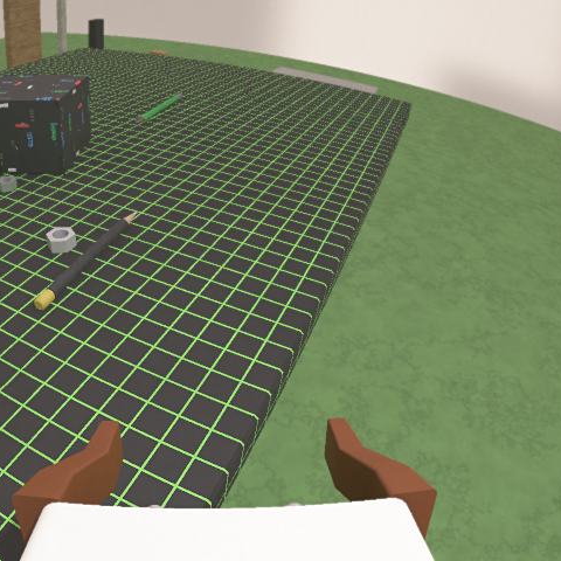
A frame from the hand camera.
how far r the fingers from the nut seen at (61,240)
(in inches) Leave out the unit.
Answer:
8.8
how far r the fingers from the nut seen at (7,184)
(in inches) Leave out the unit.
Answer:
13.5
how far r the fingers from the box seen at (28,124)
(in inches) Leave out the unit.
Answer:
14.4
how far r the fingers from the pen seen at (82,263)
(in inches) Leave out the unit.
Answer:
7.6
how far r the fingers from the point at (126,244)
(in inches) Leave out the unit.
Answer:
8.6
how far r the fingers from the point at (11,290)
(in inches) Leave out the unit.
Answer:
8.0
